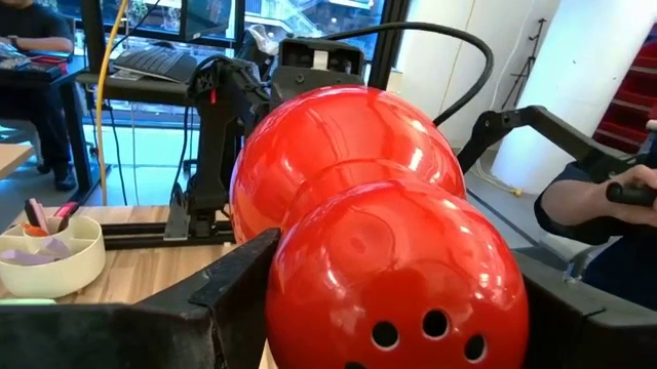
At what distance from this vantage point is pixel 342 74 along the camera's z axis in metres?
0.23

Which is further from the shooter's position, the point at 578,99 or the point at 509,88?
the point at 509,88

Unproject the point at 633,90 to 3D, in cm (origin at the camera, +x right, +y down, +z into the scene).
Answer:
(296.9, -95.4, 323.0)

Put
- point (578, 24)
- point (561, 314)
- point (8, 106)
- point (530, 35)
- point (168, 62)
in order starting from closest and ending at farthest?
point (561, 314), point (168, 62), point (8, 106), point (578, 24), point (530, 35)

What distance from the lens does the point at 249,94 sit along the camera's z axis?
0.43 meters

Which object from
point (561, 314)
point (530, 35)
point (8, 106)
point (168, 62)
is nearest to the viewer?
point (561, 314)

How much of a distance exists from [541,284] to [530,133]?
350.2 centimetres

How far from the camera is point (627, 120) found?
3.25 metres

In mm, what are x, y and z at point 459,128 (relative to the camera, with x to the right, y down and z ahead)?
(1359, -629, 3524)

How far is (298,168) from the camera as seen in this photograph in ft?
0.39

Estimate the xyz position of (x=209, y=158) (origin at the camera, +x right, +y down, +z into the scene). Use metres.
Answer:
(-0.237, -0.057, 0.646)

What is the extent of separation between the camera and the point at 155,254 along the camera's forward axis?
717 millimetres

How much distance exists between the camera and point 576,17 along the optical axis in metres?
2.60

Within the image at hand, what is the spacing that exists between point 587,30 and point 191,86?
3167mm

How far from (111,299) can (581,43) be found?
3.38 metres

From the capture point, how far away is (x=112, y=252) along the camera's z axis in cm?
69.8

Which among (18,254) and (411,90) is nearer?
(18,254)

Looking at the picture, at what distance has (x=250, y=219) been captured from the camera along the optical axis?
4.99 inches

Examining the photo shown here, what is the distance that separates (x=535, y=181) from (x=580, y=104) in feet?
2.54

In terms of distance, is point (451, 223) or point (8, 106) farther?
point (8, 106)

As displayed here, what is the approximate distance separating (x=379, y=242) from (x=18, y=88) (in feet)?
6.98

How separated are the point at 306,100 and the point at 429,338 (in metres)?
0.10

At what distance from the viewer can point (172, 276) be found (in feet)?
2.21
